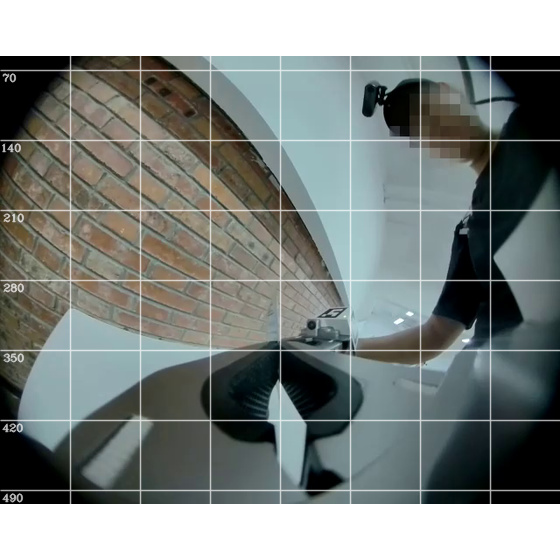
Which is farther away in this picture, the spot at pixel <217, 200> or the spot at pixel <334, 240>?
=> spot at pixel <334, 240>
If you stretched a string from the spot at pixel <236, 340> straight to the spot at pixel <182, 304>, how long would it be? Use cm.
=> 32.1
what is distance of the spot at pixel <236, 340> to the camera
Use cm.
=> 57.8
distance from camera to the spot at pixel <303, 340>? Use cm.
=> 21.9
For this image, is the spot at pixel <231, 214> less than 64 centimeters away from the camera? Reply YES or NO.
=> YES.
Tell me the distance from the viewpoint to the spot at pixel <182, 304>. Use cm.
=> 36.3
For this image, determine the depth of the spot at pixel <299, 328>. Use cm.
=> 99.1
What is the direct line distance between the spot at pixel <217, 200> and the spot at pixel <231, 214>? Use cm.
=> 6.1
